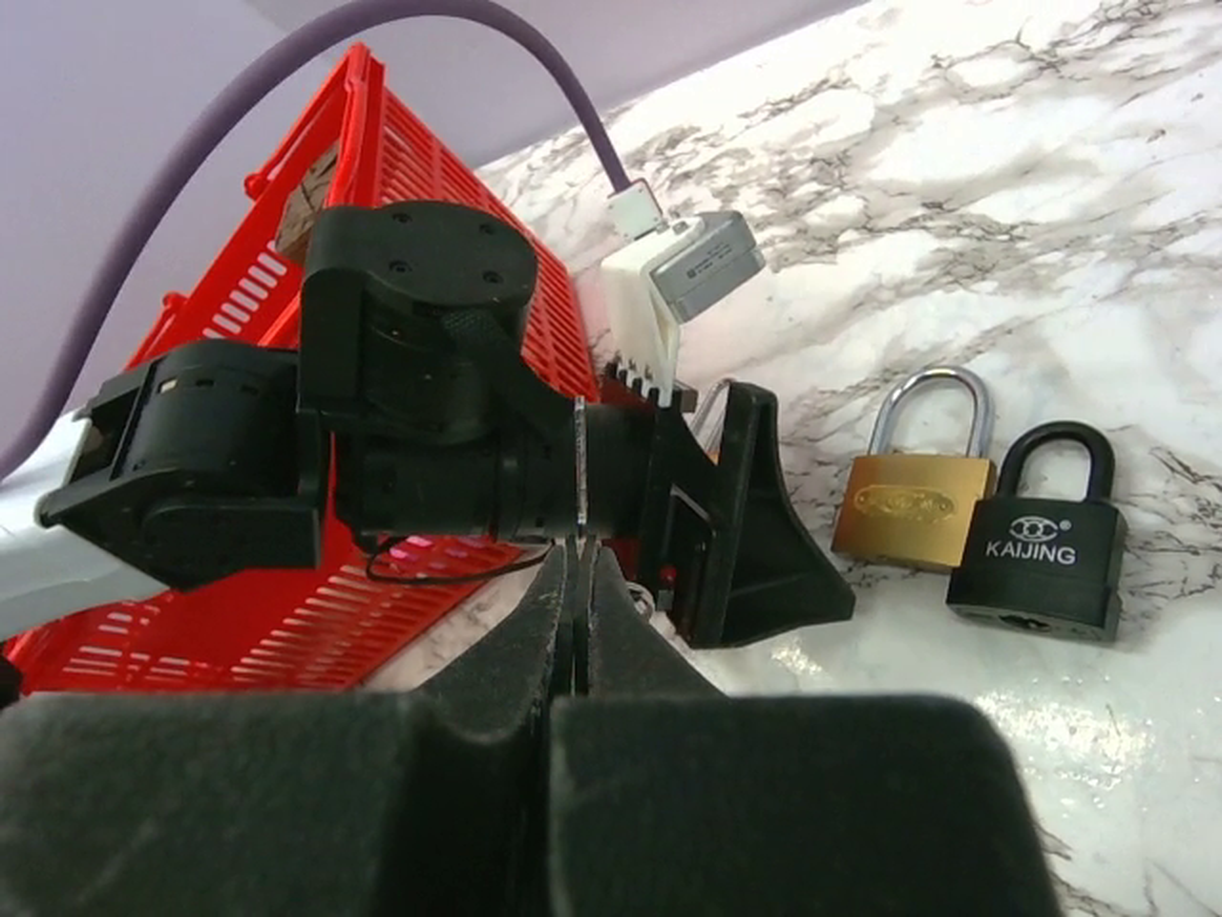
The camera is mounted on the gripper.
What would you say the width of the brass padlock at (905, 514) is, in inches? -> 2.4
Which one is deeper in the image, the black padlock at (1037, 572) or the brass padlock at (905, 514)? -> brass padlock
